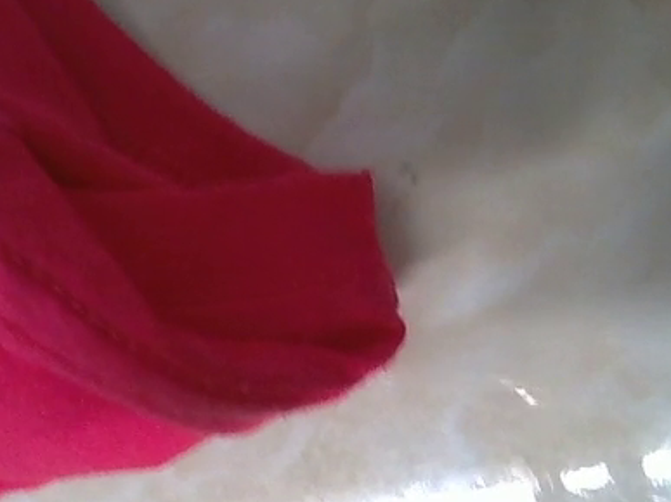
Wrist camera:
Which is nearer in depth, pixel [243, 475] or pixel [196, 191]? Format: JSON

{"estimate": "pixel [196, 191]"}

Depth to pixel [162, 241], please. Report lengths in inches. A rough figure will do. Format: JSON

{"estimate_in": 4}

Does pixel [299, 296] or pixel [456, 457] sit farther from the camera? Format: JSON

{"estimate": "pixel [456, 457]"}

